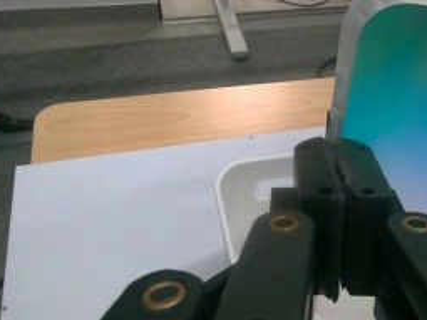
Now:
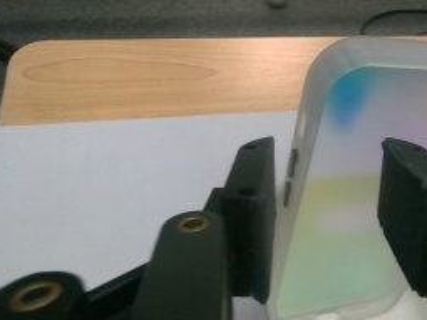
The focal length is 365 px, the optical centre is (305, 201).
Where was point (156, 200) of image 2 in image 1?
[152, 203]
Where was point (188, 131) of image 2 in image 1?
[171, 156]
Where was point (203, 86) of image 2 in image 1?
[180, 126]
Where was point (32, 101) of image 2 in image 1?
[54, 146]
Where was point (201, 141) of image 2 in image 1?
[181, 162]
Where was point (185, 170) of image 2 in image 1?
[171, 182]
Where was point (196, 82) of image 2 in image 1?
[174, 124]
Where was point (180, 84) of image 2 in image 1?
[162, 126]
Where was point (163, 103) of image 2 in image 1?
[151, 140]
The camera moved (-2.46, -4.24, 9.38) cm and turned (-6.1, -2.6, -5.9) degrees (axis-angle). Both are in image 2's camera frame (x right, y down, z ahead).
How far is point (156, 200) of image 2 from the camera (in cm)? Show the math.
In image 1: (152, 203)
Lens distortion: small
Corrected for the turn = (152, 203) rotated by (6.1, 2.6, 5.9) degrees = (173, 150)
Shift in y = 150 − 200 = -50 px
Pixels from centre = 150 − 201 = -51 px
Depth = (focal length × move down − pixels from centre × move ahead) / shift = (365 × (-4.24) − (-51) × 9.38) / (-50) = (-1547.6 − (-478.38)) / (-50) = -1069.22 / (-50) = 21.4 cm
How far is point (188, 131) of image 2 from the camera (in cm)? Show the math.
In image 1: (171, 156)
Lens distortion: small
Corrected for the turn = (171, 156) rotated by (6.1, 2.6, 5.9) degrees = (194, 104)
Shift in y = 104 − 131 = -27 px
Pixels from centre = 104 − 201 = -97 px
Depth = (focal length × move down − pixels from centre × move ahead) / shift = (365 × (-4.24) − (-97) × 9.38) / (-27) = (-1547.6 − (-909.86)) / (-27) = -637.74 / (-27) = 23.6 cm
